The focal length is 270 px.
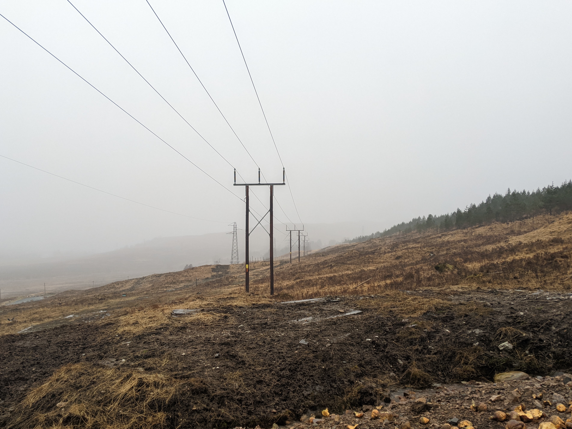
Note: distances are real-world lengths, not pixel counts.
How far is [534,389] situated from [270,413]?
4.71 m

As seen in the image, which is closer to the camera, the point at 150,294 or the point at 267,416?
the point at 267,416

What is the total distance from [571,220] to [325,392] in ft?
122

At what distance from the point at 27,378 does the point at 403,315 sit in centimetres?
1153

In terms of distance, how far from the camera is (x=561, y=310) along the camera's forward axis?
8.02 meters

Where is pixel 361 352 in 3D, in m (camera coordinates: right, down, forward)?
(2.02, 3.72, 7.19)

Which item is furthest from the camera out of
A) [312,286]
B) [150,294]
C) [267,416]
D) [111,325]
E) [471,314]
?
[150,294]

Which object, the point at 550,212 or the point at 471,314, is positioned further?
the point at 550,212

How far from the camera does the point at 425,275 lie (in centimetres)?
2061

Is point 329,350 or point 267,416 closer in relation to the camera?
point 267,416

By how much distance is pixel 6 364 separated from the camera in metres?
8.17

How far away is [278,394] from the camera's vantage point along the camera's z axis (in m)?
5.67

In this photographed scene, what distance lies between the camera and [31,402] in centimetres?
558

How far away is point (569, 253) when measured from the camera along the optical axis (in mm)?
16463

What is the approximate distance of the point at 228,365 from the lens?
687 centimetres

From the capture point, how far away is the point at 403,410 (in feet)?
15.6

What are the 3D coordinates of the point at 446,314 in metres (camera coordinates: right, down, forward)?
(5.45, 3.42, 9.19)

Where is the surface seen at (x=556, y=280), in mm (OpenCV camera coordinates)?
(13256, 3280, 13395)

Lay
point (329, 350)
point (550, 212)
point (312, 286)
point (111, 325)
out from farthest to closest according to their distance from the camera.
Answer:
1. point (550, 212)
2. point (312, 286)
3. point (111, 325)
4. point (329, 350)

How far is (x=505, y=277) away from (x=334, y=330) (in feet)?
41.2

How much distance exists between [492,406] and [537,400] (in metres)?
0.69

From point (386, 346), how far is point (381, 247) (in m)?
48.1

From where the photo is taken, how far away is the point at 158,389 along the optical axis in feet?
18.2
